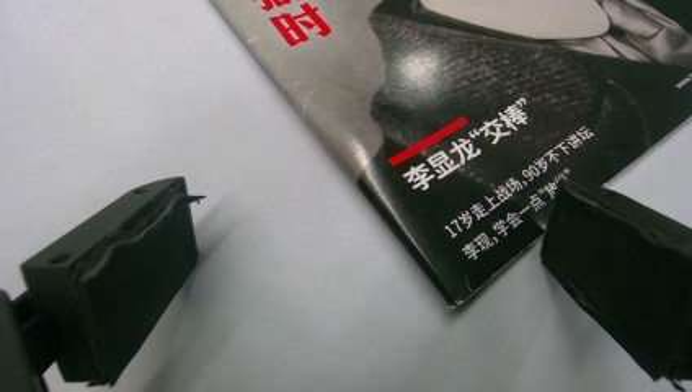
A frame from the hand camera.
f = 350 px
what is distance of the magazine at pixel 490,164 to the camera Depth: 10.7 cm.
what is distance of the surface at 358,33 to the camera Depth: 12.7 cm.
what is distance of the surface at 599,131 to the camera Depth: 11.3 cm.
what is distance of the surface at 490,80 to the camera Depth: 12.0 cm.
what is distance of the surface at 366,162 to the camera Depth: 10.6 cm.
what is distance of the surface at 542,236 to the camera Depth: 9.8 cm.
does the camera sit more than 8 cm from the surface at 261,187 Yes.
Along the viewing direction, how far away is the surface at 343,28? Depth: 12.8 cm.
